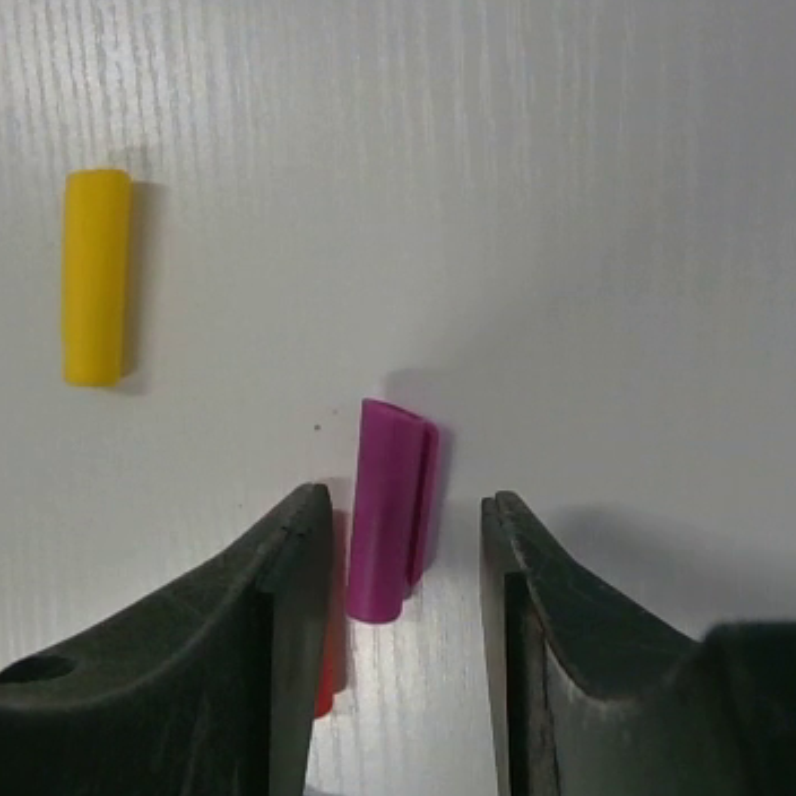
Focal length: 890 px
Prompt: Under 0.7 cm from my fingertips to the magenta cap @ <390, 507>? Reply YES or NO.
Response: NO

